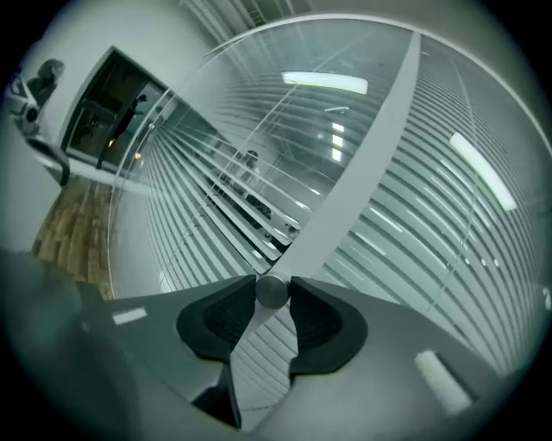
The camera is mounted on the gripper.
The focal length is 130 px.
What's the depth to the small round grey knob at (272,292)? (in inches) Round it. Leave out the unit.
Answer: 4
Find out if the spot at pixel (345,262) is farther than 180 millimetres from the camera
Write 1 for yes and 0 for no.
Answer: 0
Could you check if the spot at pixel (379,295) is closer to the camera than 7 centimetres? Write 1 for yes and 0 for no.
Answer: 0
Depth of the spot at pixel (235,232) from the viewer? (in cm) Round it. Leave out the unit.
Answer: 18
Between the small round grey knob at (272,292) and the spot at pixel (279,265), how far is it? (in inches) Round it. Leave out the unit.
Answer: 1
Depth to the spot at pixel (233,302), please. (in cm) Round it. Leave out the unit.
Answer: 7
